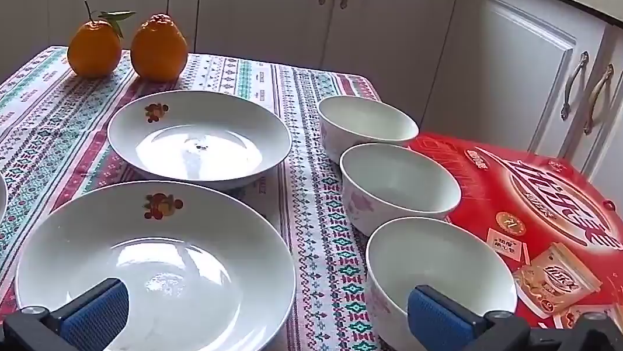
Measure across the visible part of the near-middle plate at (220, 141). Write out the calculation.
True size ≈ 18.1 cm
Edge pixels: (109, 123), (288, 152)
Apparent size = √((288 − 109)² + (152 − 123)²) = 181 px
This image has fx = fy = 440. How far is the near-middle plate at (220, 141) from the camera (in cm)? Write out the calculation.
Depth = focal length × true size ÷ apparent size = 440 × 18.1 ÷ 181 = 44.0 cm
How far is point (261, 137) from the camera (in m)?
0.461
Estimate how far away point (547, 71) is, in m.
0.765
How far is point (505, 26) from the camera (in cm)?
91.6
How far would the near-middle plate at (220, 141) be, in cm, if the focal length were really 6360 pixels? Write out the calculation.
Depth = focal length × true size ÷ apparent size = 6360 × 18.1 ÷ 181 = 636.0 cm
